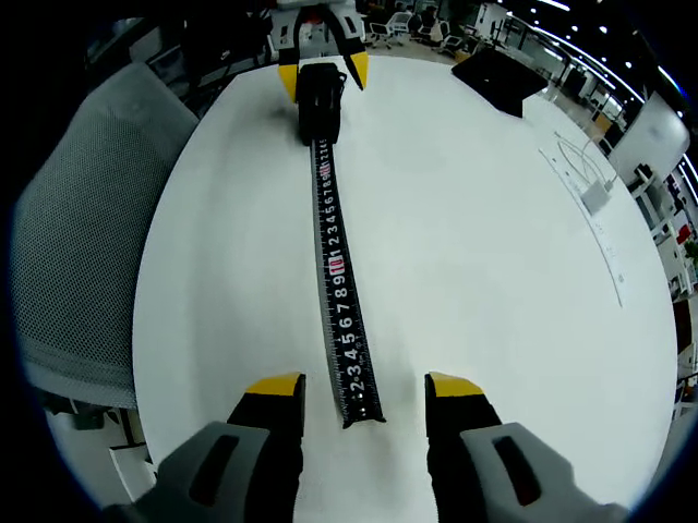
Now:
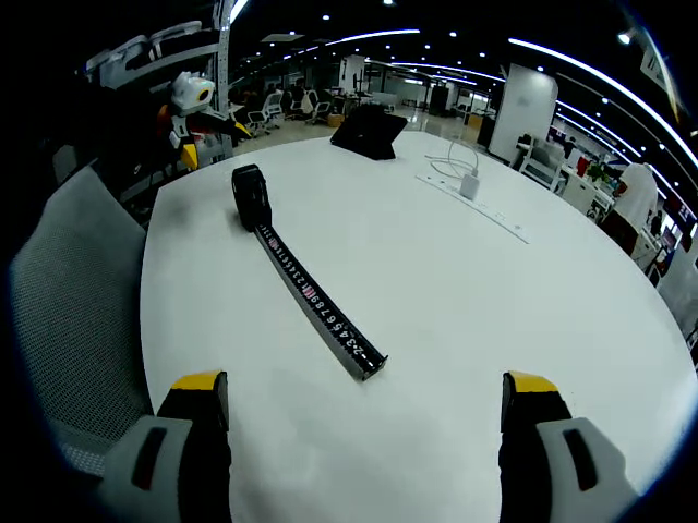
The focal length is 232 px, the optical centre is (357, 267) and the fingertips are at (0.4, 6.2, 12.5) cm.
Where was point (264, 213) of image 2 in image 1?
[330, 124]
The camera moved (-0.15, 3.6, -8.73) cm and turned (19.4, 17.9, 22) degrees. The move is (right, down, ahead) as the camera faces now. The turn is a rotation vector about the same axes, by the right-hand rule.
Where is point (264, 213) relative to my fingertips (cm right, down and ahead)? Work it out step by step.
Same point in image 1: (330, 124)
Lens distortion: significant, but it mostly cancels in the depth
With the camera's turn undone = (330, 124) rotated by (-19.4, -17.9, -22) degrees = (223, 238)
Parallax in x = 223 - 264 = -41 px
Pixels from centre = 223 - 357 = -134 px
Depth = (focal length · move right - pixels from centre · move ahead) / parallax = (232 · (-0.15) - (-134) · (-8.73)) / (-41) = (-34.8 - 1169.82) / (-41) = -1204.62 / (-41) = 29.4 cm
Right of the camera ≈ -12.8 cm
Down from the camera ≈ -7.5 cm
From the fingertips = (right, down, depth) - fingertips = (-12.8, -7.5, 29.4) - (0.4, 6.2, 12.5) = (-13.2, -13.7, 16.9) cm
Is that point where the fingertips would close? no
